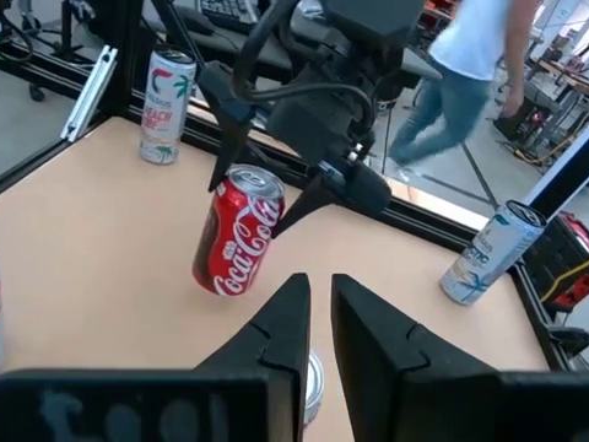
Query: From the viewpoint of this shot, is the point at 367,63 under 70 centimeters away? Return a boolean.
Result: True
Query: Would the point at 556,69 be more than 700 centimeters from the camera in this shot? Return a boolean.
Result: False
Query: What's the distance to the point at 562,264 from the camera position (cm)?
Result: Approximately 206.3 centimeters
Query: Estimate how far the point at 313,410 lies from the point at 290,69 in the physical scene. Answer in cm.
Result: Approximately 88.9 centimeters
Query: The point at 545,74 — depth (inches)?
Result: Approximately 188.3 inches
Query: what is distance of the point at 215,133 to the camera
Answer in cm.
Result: Approximately 67.5 centimeters
